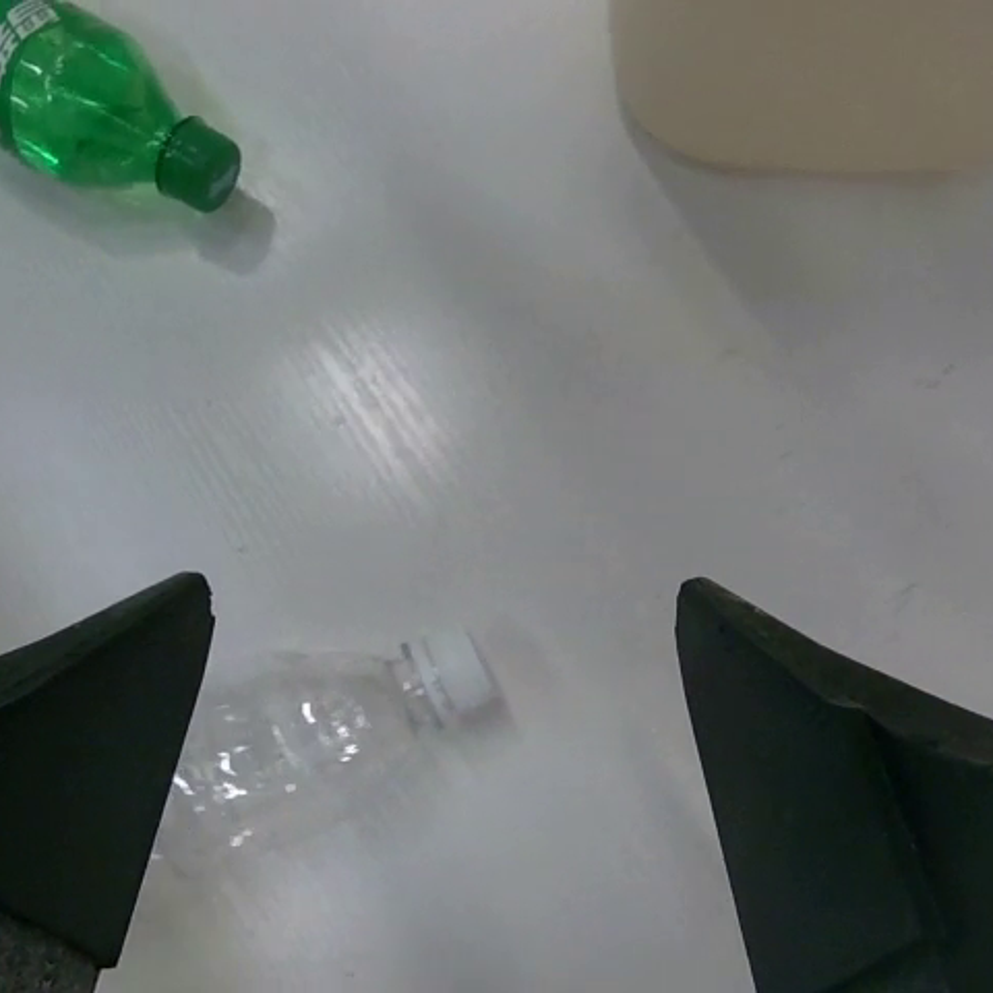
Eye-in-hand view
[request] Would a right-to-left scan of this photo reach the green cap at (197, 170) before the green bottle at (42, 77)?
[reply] Yes
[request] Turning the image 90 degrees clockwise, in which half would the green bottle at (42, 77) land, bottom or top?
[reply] Top
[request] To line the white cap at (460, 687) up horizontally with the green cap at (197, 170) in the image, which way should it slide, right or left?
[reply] Left
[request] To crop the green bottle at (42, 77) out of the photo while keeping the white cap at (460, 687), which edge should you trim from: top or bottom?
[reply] Top
